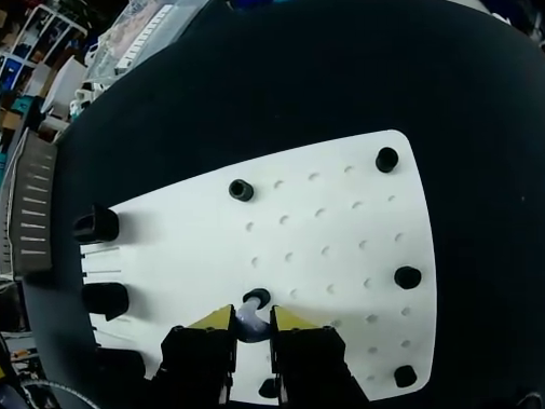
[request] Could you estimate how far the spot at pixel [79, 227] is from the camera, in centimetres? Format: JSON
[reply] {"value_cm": 14.0}
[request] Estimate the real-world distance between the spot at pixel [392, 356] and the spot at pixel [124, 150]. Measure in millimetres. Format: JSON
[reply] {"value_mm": 267}
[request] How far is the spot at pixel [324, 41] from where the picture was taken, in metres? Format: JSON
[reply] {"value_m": 0.142}
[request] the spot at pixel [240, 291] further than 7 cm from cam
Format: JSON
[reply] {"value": true}
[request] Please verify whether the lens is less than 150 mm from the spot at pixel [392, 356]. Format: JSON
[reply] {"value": true}
